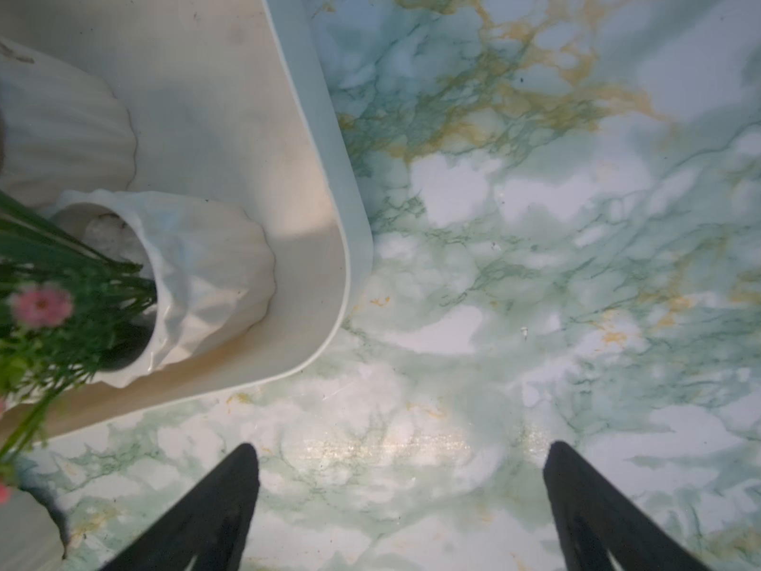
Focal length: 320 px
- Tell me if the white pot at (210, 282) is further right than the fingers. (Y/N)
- N
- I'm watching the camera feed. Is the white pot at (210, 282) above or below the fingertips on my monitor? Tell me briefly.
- The white pot at (210, 282) appears above the fingertips in the shot.
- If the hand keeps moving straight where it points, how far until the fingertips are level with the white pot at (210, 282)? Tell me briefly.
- 0.079m or so.
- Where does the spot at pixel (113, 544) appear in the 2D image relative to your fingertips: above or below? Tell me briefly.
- In the 2D image, the spot at pixel (113, 544) is below the fingertips.
